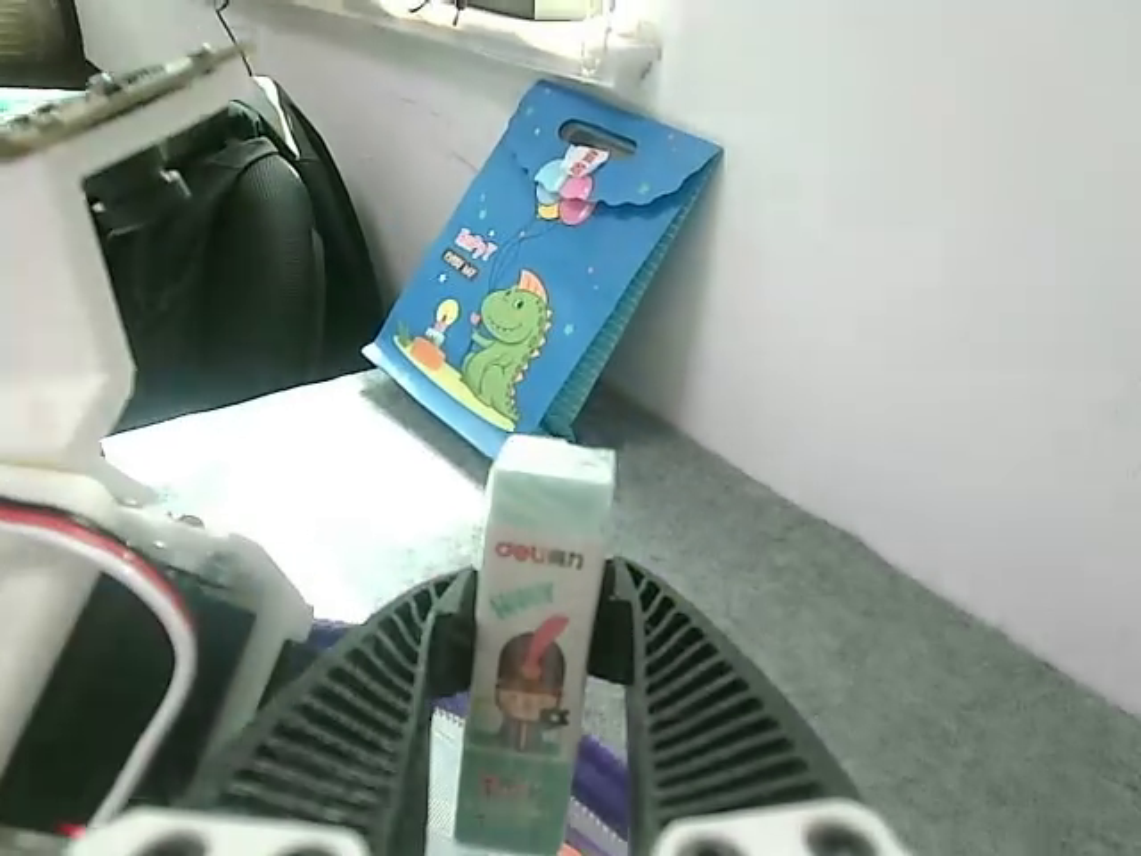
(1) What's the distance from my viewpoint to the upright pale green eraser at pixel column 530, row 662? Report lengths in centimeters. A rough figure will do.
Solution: 12
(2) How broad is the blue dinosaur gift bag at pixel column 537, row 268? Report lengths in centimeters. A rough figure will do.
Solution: 27
